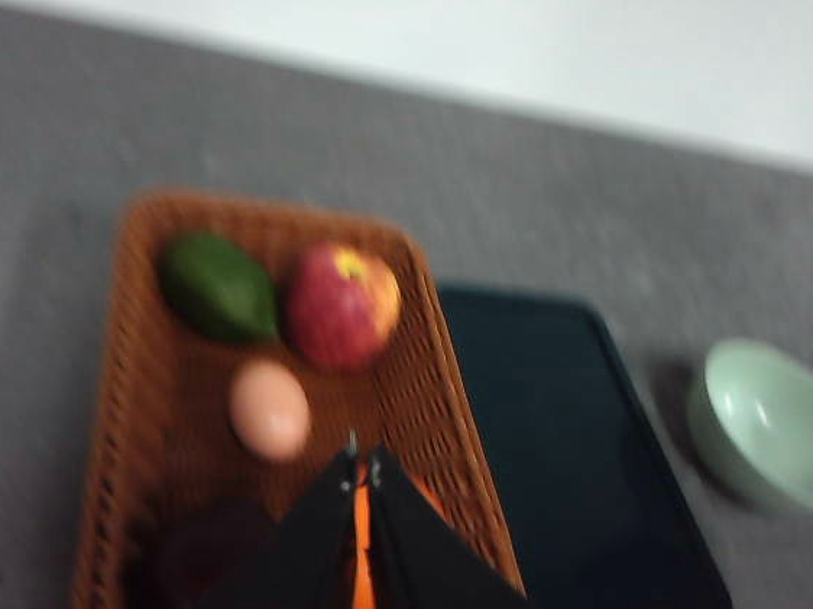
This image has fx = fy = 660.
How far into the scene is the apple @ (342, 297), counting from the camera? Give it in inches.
It's roughly 15.1 inches from the lens.

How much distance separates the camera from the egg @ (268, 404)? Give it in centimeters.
I'd say 35.5 centimeters.

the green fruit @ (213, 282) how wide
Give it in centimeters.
Somewhere near 5.3 centimeters.

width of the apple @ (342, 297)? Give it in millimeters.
69 millimeters wide.

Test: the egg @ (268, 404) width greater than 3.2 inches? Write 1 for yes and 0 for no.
0

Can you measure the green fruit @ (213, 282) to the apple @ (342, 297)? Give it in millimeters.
Looks like 76 millimeters.

